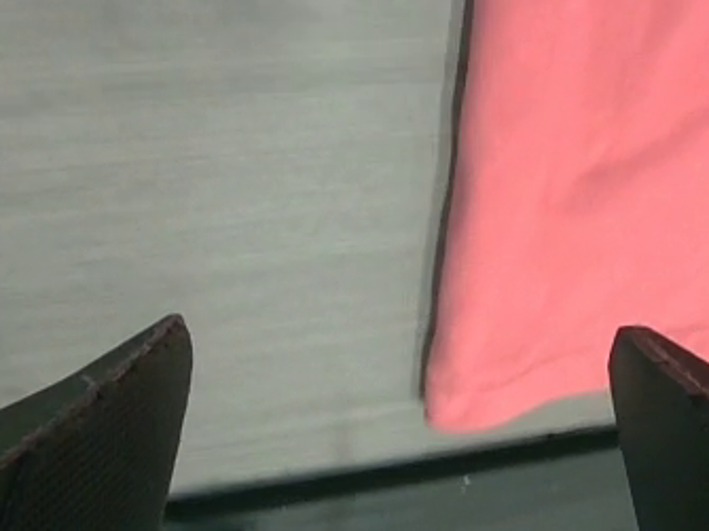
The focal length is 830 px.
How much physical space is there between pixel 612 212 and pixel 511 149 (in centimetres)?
4.8

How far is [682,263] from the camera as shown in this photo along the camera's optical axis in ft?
0.926

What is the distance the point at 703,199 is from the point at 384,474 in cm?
16.0

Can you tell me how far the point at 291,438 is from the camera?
305mm

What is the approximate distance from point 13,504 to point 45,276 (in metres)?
0.166

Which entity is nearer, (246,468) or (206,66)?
(206,66)

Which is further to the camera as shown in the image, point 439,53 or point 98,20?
point 439,53

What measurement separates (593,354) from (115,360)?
0.212 meters

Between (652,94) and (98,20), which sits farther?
(652,94)

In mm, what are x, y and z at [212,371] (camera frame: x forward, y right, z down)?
(276, -46, 34)

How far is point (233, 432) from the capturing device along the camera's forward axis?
29.7 centimetres

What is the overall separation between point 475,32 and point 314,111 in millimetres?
47

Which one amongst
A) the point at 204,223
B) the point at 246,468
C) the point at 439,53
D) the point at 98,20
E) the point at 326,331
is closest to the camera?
the point at 98,20

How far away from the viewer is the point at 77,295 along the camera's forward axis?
9.75 inches

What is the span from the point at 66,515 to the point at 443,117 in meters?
0.161

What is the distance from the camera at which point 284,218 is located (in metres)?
0.243

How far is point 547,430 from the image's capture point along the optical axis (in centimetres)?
33.1

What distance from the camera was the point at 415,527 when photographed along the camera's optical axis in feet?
1.156

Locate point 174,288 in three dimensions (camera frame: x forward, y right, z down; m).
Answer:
(0.252, -0.053, 0.007)

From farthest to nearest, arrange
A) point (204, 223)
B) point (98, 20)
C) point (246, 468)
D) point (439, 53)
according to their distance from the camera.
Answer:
point (246, 468) → point (204, 223) → point (439, 53) → point (98, 20)

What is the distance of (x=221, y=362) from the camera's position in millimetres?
275

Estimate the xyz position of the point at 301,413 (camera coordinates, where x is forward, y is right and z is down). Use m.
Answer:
(0.297, -0.018, 0.052)

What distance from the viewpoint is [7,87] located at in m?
0.205
